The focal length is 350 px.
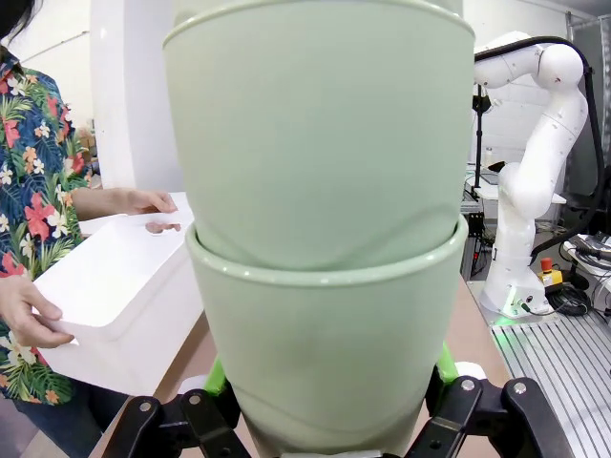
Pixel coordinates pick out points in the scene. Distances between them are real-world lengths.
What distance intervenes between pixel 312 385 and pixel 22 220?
0.569m

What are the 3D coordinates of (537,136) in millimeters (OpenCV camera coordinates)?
(545, -235, 674)

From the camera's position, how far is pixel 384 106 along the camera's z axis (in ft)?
0.184

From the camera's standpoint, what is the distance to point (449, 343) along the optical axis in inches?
22.36

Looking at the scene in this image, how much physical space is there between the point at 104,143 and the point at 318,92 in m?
2.086

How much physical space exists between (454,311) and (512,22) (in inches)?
152.89

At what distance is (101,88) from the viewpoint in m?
1.569

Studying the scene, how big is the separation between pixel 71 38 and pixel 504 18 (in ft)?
14.458

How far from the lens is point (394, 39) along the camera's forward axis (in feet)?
0.169

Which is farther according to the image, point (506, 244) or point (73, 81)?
point (73, 81)

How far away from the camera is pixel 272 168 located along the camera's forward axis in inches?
2.42

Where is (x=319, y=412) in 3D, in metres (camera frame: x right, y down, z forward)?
(0.003, 0.046, 0.082)

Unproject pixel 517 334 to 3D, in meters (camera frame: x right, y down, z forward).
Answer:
(0.546, 0.256, 0.761)

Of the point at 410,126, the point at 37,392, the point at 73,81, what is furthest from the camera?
the point at 73,81

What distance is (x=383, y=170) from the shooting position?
6.1 cm

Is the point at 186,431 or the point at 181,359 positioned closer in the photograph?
the point at 186,431

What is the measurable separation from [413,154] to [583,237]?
1.408 meters

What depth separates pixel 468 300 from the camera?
2.276ft

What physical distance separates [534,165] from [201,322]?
81.7cm

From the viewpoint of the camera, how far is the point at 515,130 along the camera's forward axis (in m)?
3.188

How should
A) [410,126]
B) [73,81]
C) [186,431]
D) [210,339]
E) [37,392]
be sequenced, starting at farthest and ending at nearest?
[73,81] > [210,339] > [37,392] > [186,431] > [410,126]

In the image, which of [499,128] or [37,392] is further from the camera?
[499,128]

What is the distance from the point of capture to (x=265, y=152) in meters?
0.060
